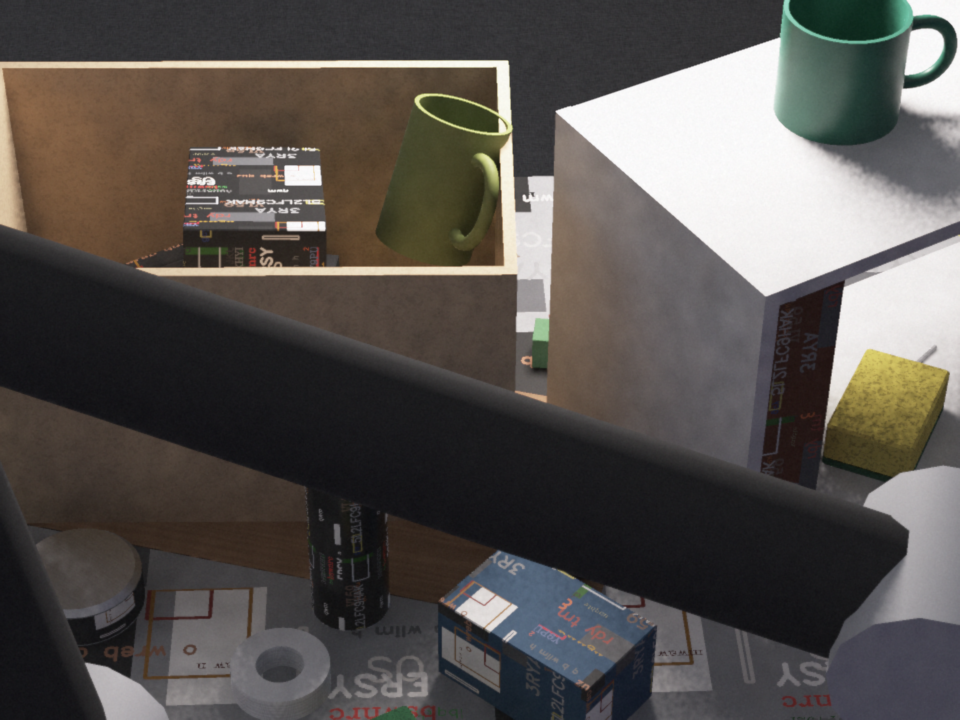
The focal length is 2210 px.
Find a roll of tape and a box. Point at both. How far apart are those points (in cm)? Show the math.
Roll of tape: at (282, 694), depth ≈ 142.1 cm
Box: at (544, 644), depth ≈ 138.8 cm
Offset in the image plane ≈ 17.1 cm
Depth offset = 142.1 - 138.8 = 3.3 cm
Total distance = √(offset in the image plane² + depth offset²) = √(17.1² + 3.3²) = 17.4 cm
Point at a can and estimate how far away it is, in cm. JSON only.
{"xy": [94, 581], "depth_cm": 147.6}
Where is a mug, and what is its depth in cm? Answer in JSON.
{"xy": [443, 181], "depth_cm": 153.4}
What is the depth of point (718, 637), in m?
1.49
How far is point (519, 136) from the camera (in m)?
3.34
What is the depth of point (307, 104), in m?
1.65
